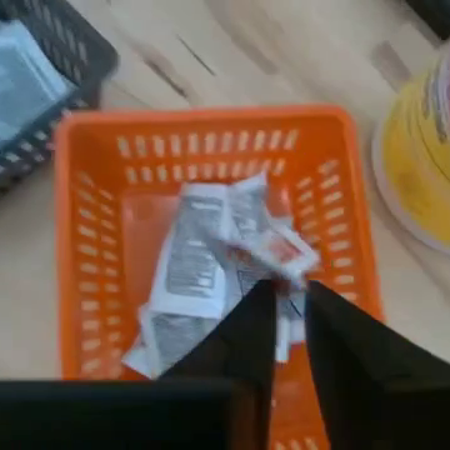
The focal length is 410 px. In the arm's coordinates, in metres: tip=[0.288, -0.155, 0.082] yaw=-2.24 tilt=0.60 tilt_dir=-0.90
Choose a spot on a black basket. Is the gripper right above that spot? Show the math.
Black basket: pixel (65, 51)
Spot straight below the gripper: (245, 305)
Error right in the image ≈ -0.086 m
Error up in the image ≈ 0.108 m
Image right, in the arm's axes = (cos(yaw), sin(yaw)) = (cos(-2.24), sin(-2.24)) = (-0.620, -0.784)
Image up, in the arm's axes = (-sin(yaw), cos(yaw)) = (0.784, -0.620)
Move = error right × image right + error up × image up = -0.086 × (-0.620, -0.784) + 0.108 × (0.784, -0.620) = (0.138, 0.000) m
Goal = tip + move = (0.288, -0.155) + (0.138, 0.000) = (0.426, -0.155) m
Distance to move = √(0.138² + 0.000²) = 0.138 m
Lined up (within 0.02 m)? 0.138 ≥ 0.02, so no
